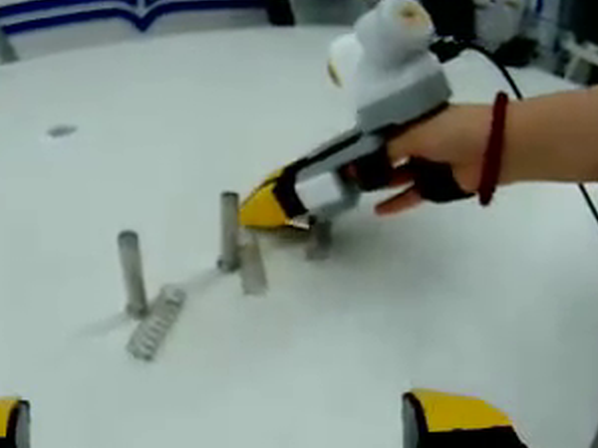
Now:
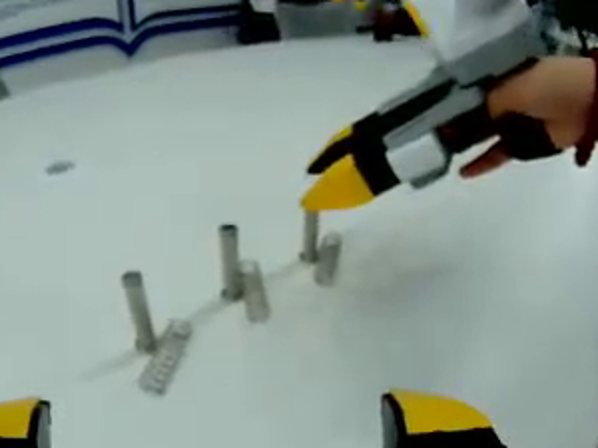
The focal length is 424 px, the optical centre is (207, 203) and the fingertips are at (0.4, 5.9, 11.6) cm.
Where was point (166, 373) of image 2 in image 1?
[157, 339]
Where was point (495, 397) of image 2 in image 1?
[500, 392]
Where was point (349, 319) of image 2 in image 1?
[345, 301]
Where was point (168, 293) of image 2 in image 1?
[164, 257]
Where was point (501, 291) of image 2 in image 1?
[496, 288]
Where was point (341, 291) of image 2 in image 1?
[337, 272]
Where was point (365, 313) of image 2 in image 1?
[361, 296]
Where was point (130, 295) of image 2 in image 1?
[125, 257]
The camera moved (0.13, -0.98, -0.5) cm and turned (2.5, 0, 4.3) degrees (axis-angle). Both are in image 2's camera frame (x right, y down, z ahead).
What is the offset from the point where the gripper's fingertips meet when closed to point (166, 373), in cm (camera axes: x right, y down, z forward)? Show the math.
Match in image 1: (157, 339)
Lens distortion: too large to triangulate
Depth by eye: about 24.0 cm
Right of the camera: about -2.5 cm
Down from the camera: about 10.2 cm
Offset = (right, down, depth) - fingertips = (-2.5, 10.2, 24.0) - (0.4, 5.9, 11.6) = (-2.9, 4.3, 12.4) cm
Between the fingers? no
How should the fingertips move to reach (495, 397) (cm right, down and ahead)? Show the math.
Match in image 1: (500, 392)
Lens distortion: too large to triangulate
Depth by eye: about 18.9 cm
Right of the camera: about 17.1 cm
Down from the camera: about 11.5 cm
Offset = (right, down, depth) - fingertips = (17.1, 11.5, 18.9) - (0.4, 5.9, 11.6) = (16.7, 5.6, 7.3) cm
Between the fingers? no
